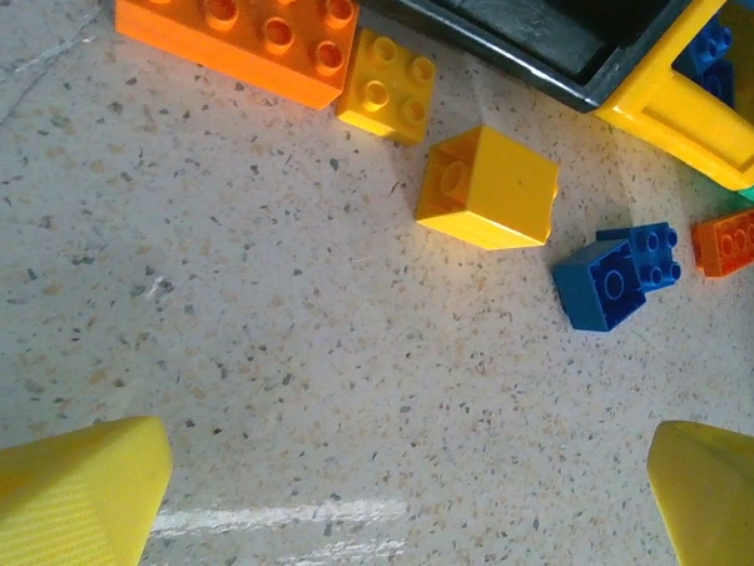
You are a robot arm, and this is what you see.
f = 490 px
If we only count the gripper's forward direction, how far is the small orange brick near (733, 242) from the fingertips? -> Roughly 196mm
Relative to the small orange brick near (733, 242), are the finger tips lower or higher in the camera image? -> Lower
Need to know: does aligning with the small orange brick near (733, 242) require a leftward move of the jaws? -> No
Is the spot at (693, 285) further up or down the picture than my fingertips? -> Up
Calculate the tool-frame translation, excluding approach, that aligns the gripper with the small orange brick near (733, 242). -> 191mm right, then 45mm down
